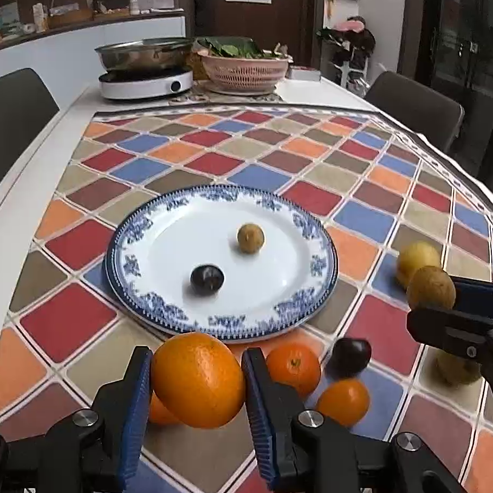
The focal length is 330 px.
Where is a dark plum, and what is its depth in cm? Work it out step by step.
Position in the image: (206, 279)
Edge pixels: (190, 280), (224, 280)
Span in the image = 224 − 190 = 34 px
Real span ≈ 2.8 cm
Distance = focal length × real span / span in the image = 330 × 2.8 / 34 = 27.2 cm
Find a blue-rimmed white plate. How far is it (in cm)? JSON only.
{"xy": [287, 304], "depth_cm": 26.4}
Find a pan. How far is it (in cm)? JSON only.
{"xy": [145, 56], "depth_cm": 66.3}
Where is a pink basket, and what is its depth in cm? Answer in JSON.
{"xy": [245, 68], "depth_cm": 67.4}
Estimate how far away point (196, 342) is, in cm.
10.9
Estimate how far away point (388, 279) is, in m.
0.29
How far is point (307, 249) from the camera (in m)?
0.32
